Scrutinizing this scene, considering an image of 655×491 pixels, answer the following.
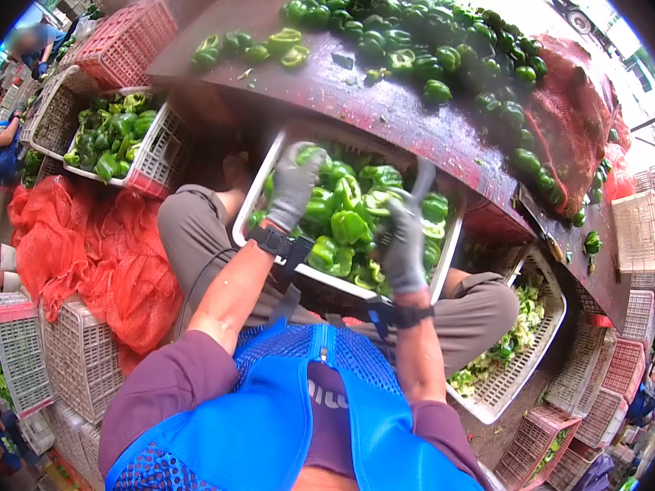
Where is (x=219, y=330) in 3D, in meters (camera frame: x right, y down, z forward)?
(-0.154, 0.118, 0.320)

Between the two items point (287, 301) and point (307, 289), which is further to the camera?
point (307, 289)

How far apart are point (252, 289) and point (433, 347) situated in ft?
0.96

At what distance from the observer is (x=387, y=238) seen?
15.00 inches

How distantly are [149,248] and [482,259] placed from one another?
1.22 m

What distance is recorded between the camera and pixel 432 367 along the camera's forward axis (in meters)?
0.33

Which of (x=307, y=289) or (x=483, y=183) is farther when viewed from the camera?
(x=307, y=289)

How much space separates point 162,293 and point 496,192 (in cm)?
107.9

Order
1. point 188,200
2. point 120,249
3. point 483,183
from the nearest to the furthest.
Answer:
1. point 188,200
2. point 483,183
3. point 120,249

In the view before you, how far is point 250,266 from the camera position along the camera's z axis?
1.193 ft

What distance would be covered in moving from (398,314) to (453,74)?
0.64 m

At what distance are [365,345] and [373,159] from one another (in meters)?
0.46

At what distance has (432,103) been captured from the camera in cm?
53.9

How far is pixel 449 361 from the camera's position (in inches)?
16.18

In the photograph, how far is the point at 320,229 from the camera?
62.3 cm

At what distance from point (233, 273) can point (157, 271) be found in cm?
61.1

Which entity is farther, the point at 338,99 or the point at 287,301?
the point at 338,99

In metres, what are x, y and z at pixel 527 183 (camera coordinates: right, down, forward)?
(0.574, -0.190, 0.538)

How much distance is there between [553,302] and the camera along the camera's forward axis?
0.62 meters

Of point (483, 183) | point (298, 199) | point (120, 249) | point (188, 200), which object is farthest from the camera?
point (120, 249)

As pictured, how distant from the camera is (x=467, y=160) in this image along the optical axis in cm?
53.3

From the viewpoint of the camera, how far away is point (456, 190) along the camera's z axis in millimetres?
573

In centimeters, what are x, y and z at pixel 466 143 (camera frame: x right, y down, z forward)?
(35.4, -26.7, 54.0)
